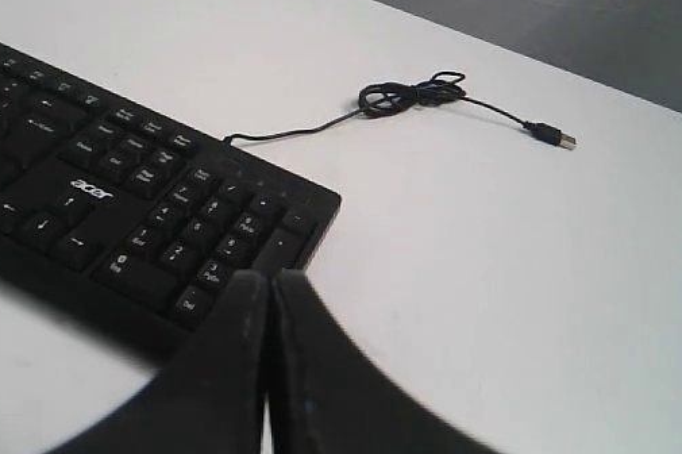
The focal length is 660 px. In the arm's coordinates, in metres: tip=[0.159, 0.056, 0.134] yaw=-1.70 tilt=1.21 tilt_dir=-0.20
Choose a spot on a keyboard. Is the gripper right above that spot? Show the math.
Keyboard: at (120, 215)
Where the gripper would land: below the picture
Gap right in the picture ≈ -0.041 m
Gap up in the picture ≈ 0.162 m
Picture right, in the arm's axes = (cos(yaw), sin(yaw)) = (cos(-1.70), sin(-1.70)) = (-0.129, -0.992)
Picture up, in the arm's axes = (-sin(yaw), cos(yaw)) = (0.992, -0.129)
Move = gap right × picture right + gap up × picture up = -0.041 × (-0.129, -0.992) + 0.162 × (0.992, -0.129) = (0.166, 0.020) m
New position = tip + move = (0.159, 0.056) + (0.166, 0.020) = (0.325, 0.076) m
Length of the move = √(0.166² + 0.020²) = 0.167 m
Lined up (within 0.02 m)? 0.167 ≥ 0.02, so no
